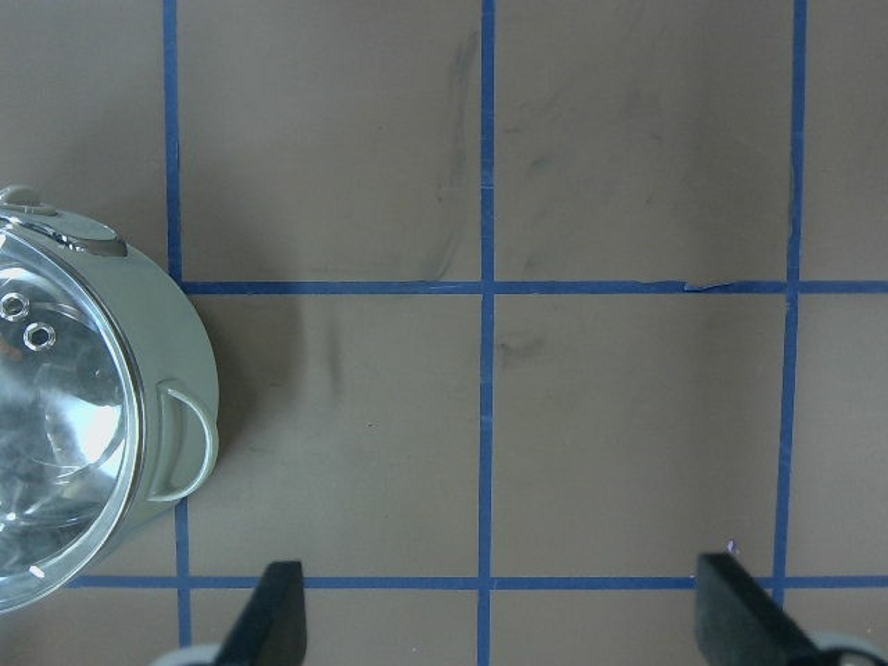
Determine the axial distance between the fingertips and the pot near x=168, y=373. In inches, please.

Roughly 9.8 inches.

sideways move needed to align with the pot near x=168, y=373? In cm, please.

Roughly 18.9 centimetres to the left.

